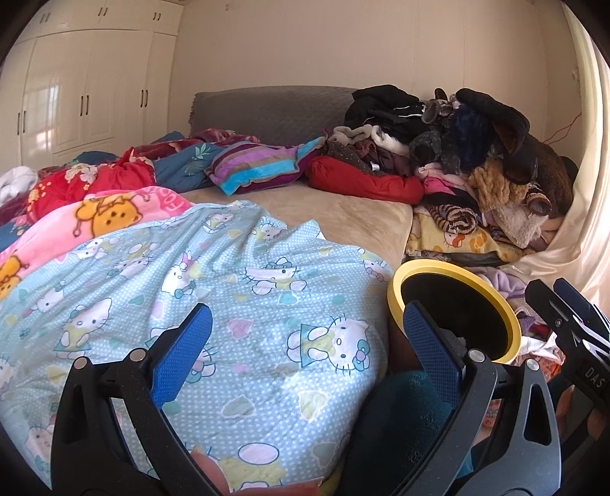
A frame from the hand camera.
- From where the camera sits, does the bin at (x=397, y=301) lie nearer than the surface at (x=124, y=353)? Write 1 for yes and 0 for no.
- 0
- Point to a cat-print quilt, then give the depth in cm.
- (x=214, y=290), 34.4 cm
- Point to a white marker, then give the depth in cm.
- Not in view
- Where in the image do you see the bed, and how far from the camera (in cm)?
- (x=336, y=214), 72.2 cm
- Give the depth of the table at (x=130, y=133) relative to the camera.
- No table in this image
